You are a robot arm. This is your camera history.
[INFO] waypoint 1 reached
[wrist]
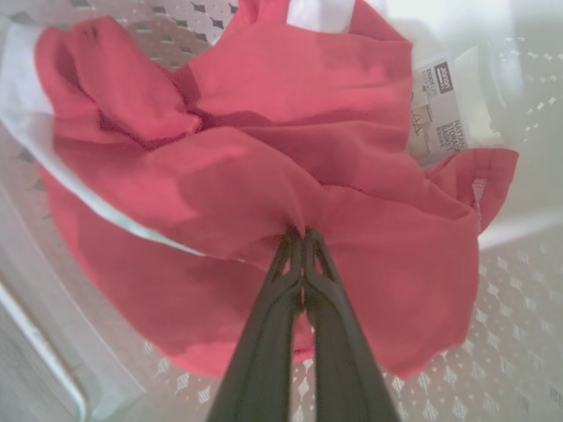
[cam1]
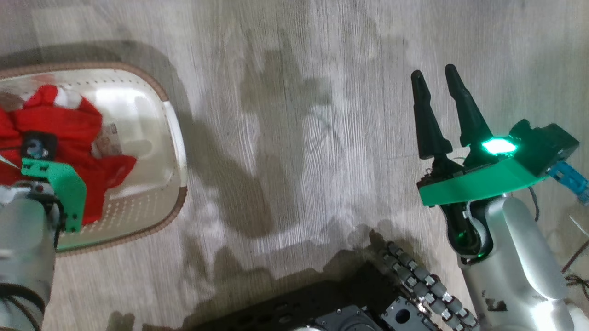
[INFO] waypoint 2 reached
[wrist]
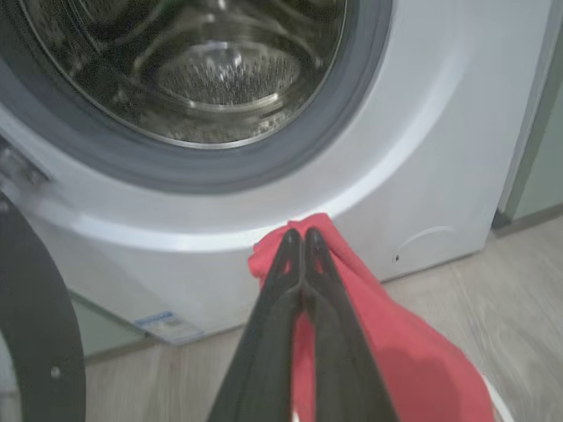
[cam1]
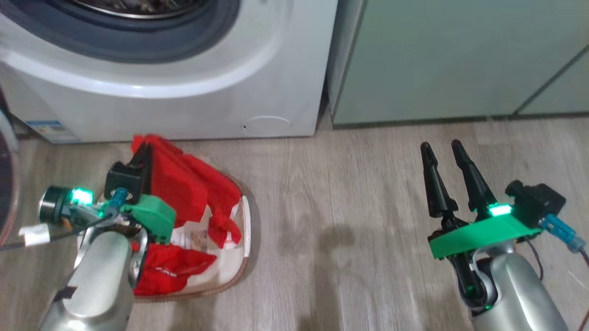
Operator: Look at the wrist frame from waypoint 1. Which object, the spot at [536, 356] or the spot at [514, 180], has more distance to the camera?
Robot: That's the spot at [514, 180].
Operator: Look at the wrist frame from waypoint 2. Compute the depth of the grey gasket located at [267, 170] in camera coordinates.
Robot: 12.8 inches or so.
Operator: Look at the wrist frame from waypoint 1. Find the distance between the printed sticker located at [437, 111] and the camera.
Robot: Depth: 6.7 inches.
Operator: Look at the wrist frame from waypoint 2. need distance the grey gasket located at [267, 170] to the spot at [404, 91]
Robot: I get 6.5 inches.
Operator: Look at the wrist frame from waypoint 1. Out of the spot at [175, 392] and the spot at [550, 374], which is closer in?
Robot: Closer: the spot at [550, 374]
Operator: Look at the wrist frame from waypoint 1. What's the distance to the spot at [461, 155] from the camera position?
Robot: 6.6 inches or so.
